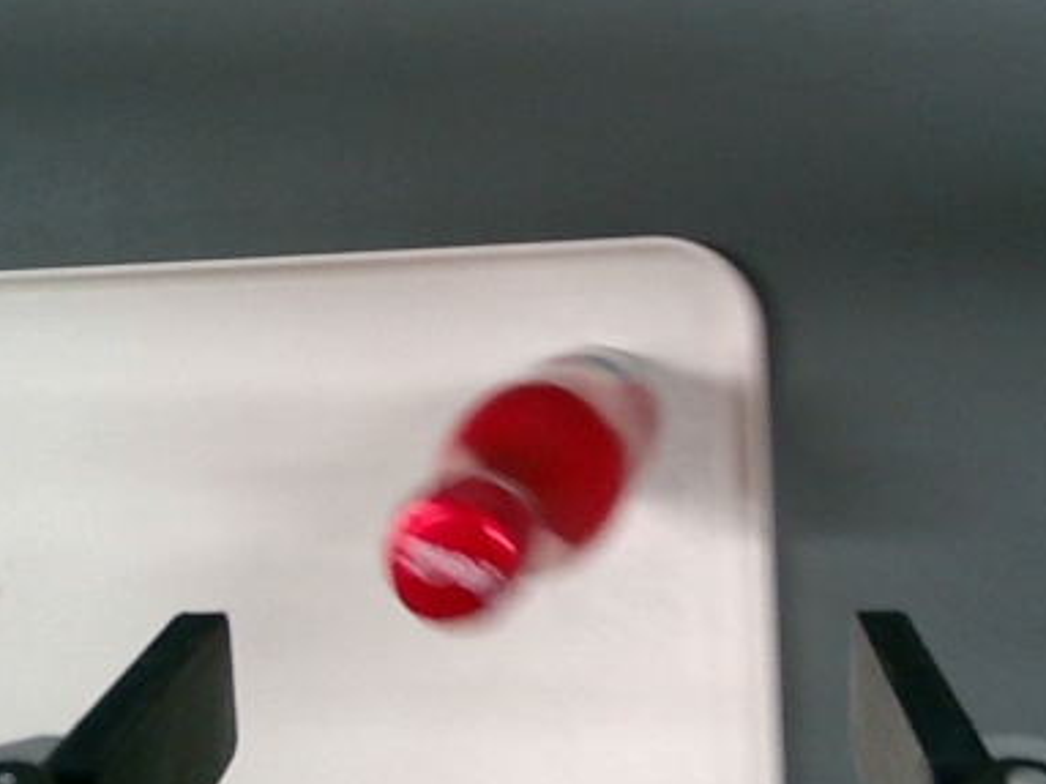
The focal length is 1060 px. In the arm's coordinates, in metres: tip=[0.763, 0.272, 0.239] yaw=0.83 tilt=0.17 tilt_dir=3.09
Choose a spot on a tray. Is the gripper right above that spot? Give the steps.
Tray: pixel (69, 490)
Where the gripper would land: (622, 462)
Offset right in the image ~ -0.228 m
Offset up in the image ~ -0.028 m
Image right, in the arm's axes = (cos(yaw), sin(yaw)) = (cos(0.83), sin(0.83)) = (0.675, 0.738)
Image up, in the arm's axes = (-sin(yaw), cos(yaw)) = (-0.738, 0.675)
Move = offset right * image right + offset up * image up = -0.228 * (0.675, 0.738) + (-0.028) * (-0.738, 0.675) = (-0.133, -0.187) m
Goal = tip + move = (0.763, 0.272) + (-0.133, -0.187) = (0.630, 0.085) m
Distance to move = sqrt((-0.133)**2 + (-0.187)**2) = 0.229 m
Lined up (within 0.02 m)? 0.229 >= 0.02, so no
